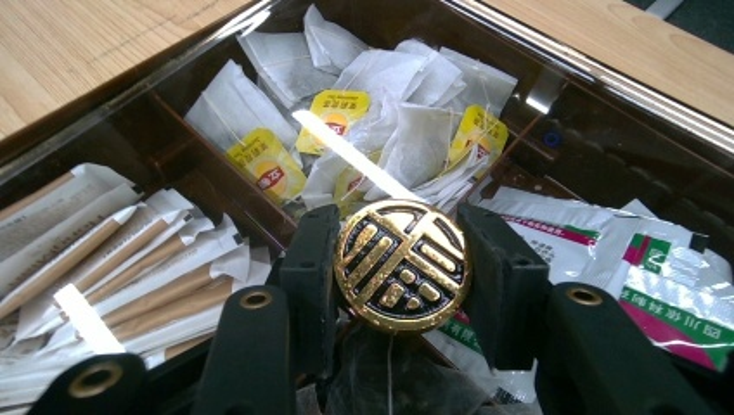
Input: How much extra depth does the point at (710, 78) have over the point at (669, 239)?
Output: Close to 0.107 meters.
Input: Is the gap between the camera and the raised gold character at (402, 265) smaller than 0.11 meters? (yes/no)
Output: Yes.
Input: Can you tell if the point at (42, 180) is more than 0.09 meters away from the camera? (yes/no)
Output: Yes.
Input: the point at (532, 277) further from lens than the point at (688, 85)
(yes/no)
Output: No.
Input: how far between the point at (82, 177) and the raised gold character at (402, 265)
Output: Around 0.123 meters, point to point.
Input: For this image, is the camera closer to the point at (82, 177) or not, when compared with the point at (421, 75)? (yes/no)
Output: Yes.
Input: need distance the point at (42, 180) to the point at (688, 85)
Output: Around 0.357 meters, point to point.
